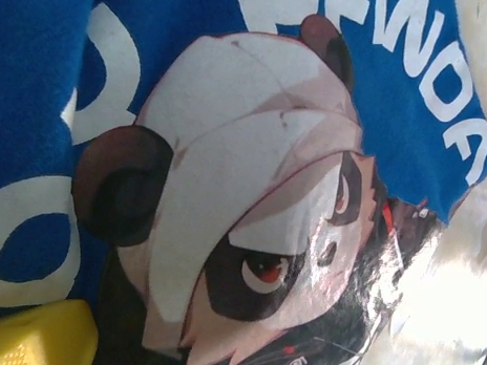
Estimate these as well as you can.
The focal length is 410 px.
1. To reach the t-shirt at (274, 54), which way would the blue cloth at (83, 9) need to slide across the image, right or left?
Right.
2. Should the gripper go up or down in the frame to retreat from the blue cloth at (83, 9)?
Down.
